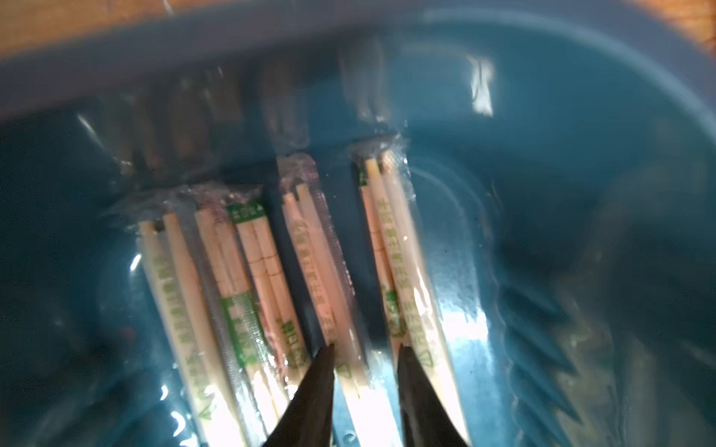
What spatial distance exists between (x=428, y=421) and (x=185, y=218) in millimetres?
91

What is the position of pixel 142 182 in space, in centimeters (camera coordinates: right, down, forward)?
(-6.9, -1.0, 7.8)

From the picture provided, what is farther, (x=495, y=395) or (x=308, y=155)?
(x=495, y=395)

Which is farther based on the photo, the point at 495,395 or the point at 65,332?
the point at 495,395

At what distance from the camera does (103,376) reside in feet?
0.270

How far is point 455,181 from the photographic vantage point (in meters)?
0.087

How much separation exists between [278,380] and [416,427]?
5.3cm

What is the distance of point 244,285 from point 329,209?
3.9cm

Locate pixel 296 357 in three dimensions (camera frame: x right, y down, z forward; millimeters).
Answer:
(-24, 48, 92)

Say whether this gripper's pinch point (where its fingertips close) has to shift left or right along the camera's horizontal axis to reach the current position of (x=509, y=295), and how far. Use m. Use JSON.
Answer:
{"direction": "right", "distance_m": 0.055}

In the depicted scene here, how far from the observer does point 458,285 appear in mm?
96

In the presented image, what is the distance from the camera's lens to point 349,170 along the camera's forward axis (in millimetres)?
86

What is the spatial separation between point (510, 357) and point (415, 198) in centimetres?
7.2

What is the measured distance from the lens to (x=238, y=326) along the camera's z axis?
89 mm

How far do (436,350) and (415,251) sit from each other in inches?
1.41

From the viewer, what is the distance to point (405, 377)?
3.07 inches

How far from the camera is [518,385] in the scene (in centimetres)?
10.0

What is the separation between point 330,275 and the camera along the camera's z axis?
8.8cm

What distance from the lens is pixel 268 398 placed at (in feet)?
0.304

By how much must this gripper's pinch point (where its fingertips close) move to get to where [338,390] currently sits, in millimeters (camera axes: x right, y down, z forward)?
(-9, 13, 2)

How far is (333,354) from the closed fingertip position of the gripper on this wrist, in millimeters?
12

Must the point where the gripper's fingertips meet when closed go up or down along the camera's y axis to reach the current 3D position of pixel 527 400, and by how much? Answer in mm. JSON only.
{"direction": "down", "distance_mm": 17}

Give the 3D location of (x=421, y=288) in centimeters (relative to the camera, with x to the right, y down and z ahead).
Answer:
(2.1, 2.3, 8.8)

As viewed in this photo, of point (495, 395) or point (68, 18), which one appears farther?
point (495, 395)
